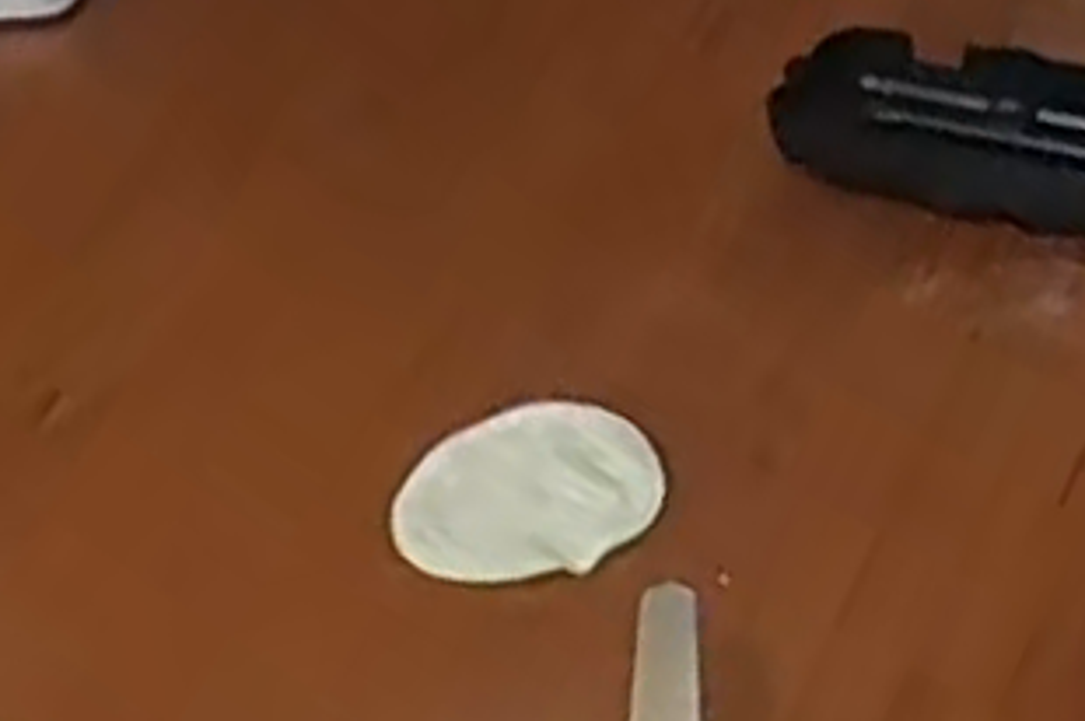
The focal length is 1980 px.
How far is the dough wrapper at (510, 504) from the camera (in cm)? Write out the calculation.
Endpoints: (388, 513), (667, 476)
Real size ≈ 6.6 cm
Size in pixels = sqrt((667 - 388)^2 + (513 - 476)^2) = 281 px
Depth = focal length * real size / size in pixels = 1980 * 6.6 / 281 = 46.5 cm
